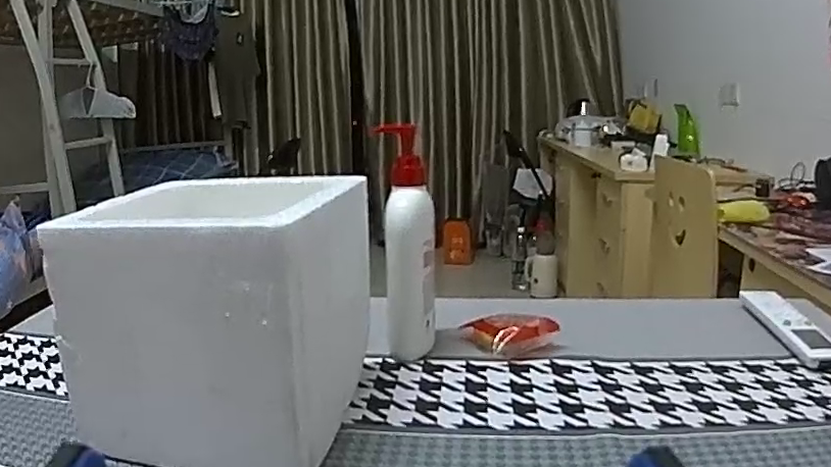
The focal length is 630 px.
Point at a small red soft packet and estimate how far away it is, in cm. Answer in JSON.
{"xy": [509, 332], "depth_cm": 53.1}
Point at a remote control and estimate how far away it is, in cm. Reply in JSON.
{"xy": [795, 328], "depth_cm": 49.8}
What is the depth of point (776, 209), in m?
1.155
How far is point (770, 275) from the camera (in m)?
0.872
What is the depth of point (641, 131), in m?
2.860
